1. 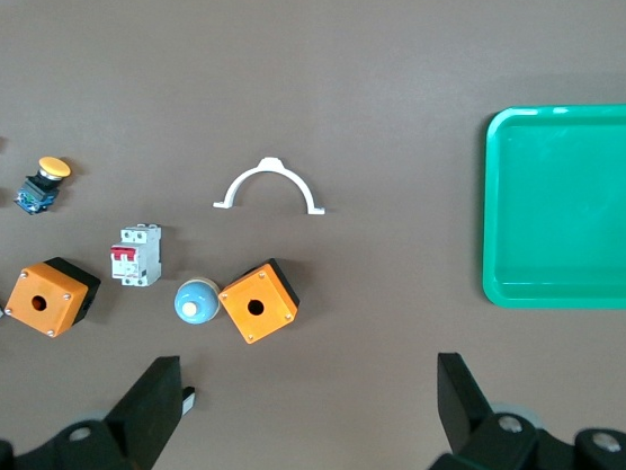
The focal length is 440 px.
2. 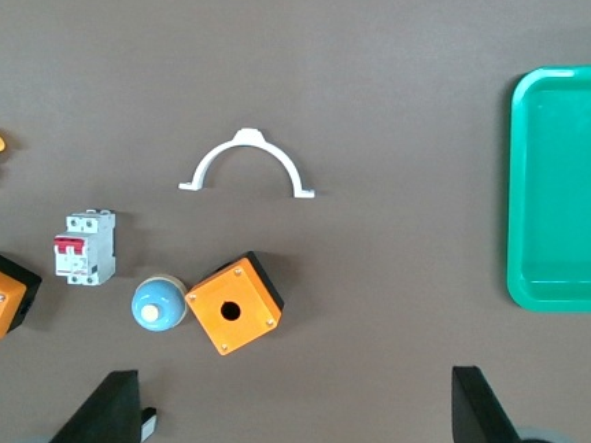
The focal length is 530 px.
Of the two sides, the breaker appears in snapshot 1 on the left.
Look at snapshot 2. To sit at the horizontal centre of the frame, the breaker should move right.
